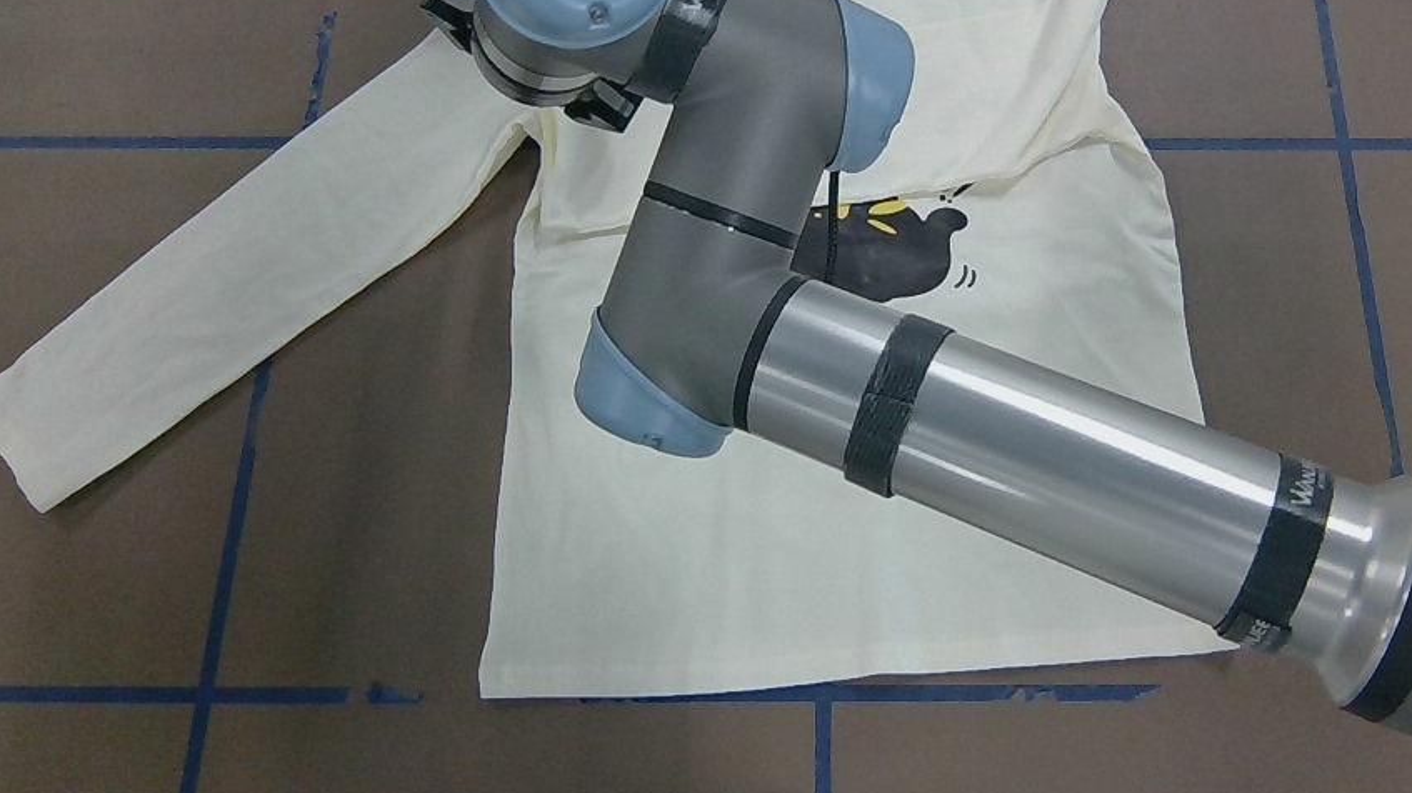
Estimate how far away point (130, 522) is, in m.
0.791
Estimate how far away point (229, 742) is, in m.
0.741
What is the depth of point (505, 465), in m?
0.809
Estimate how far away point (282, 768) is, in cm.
73.8
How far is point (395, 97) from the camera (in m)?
0.905
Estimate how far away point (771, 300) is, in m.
0.504
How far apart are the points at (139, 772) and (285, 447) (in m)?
0.217
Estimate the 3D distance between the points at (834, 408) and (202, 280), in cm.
59.8
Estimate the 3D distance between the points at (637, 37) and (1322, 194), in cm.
60.3
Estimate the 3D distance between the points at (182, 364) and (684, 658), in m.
0.417
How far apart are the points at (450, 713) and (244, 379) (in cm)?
28.0
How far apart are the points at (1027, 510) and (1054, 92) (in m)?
0.492
